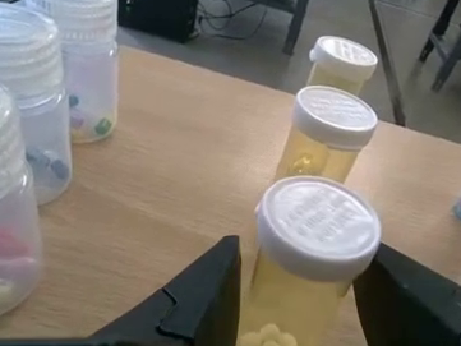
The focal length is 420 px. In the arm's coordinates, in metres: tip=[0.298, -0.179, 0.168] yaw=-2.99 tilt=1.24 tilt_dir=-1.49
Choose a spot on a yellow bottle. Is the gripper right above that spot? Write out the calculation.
Yellow bottle: at (303, 285)
Spot straight below the gripper: (303, 250)
Error right in the image ~ -0.006 m
Error up in the image ~ -0.024 m
Image right, in the arm's axes = (cos(yaw), sin(yaw)) = (cos(-2.99), sin(-2.99)) = (-0.989, -0.151)
Image up, in the arm's axes = (-sin(yaw), cos(yaw)) = (0.151, -0.989)
Move = error right * image right + error up * image up = -0.006 * (-0.989, -0.151) + (-0.024) * (0.151, -0.989) = (0.002, 0.025) m
Target = tip + move = (0.298, -0.179) + (0.002, 0.025) = (0.300, -0.154) m
Distance to move = sqrt(0.002**2 + 0.025**2) = 0.025 m
Lined up (within 0.02 m)? 0.025 >= 0.02, so no
